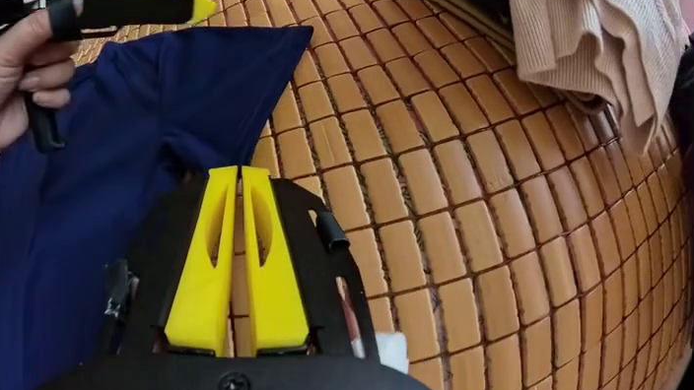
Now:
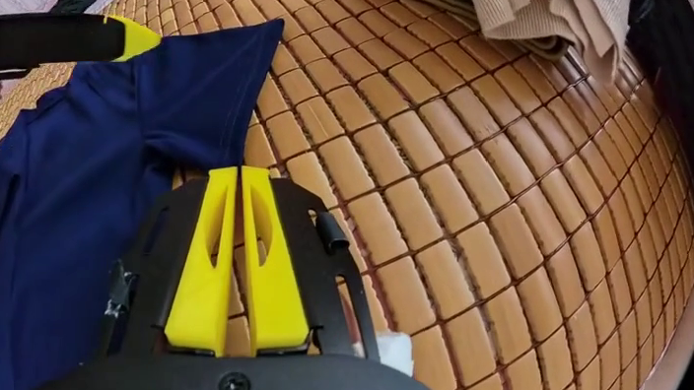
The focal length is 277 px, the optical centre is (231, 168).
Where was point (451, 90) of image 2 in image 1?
[473, 131]
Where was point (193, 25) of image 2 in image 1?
[222, 15]
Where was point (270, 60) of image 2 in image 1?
[292, 69]
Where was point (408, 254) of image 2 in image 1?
[388, 295]
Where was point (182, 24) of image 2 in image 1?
[212, 12]
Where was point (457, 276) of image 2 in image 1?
[431, 324]
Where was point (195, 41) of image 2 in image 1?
[221, 36]
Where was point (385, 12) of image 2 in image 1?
[421, 27]
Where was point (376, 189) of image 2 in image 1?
[371, 225]
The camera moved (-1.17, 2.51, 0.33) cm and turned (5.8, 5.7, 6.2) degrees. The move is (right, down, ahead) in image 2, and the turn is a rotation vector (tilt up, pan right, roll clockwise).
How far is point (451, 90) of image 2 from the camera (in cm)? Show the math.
In image 1: (473, 131)
Lens distortion: too large to triangulate
Depth ~ 13.4 cm
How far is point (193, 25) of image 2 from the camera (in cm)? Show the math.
In image 1: (222, 15)
Lens distortion: too large to triangulate
Depth ~ 28.1 cm
